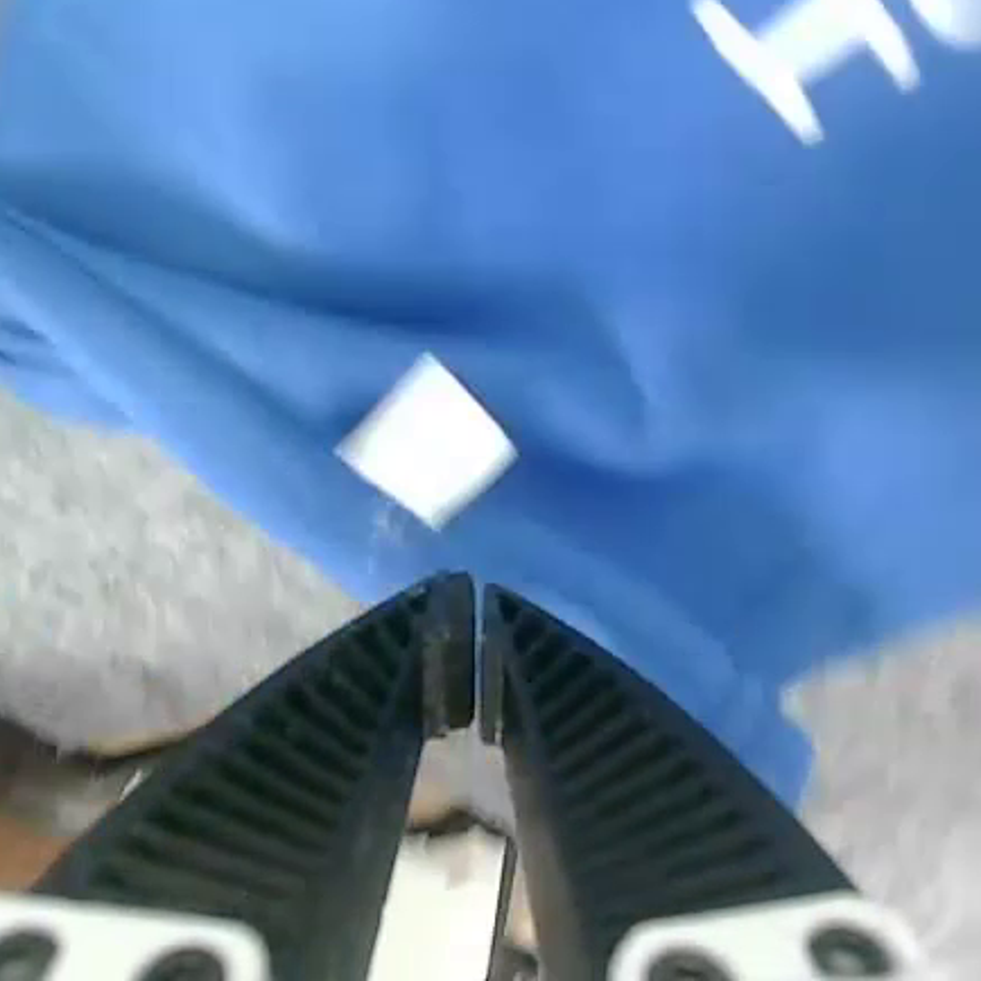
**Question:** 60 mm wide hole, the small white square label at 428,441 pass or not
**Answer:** Yep.

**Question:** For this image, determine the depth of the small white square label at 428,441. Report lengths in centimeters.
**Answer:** 18.4

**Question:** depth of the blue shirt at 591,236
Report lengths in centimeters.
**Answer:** 16.3

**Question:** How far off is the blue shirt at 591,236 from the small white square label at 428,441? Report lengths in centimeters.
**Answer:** 4.8

